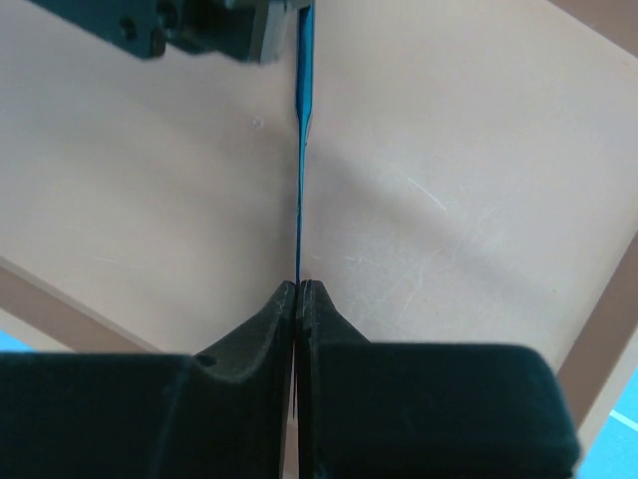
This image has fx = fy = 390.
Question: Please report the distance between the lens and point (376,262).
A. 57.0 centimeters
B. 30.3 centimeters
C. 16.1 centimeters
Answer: C

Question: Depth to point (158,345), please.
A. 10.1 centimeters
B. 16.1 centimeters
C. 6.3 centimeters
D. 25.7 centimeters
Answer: B

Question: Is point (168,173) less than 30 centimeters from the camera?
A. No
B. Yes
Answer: B

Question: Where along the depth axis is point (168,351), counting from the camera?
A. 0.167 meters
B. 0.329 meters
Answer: A

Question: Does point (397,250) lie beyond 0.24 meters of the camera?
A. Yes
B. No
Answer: B

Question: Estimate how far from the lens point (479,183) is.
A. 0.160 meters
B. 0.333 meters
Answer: A

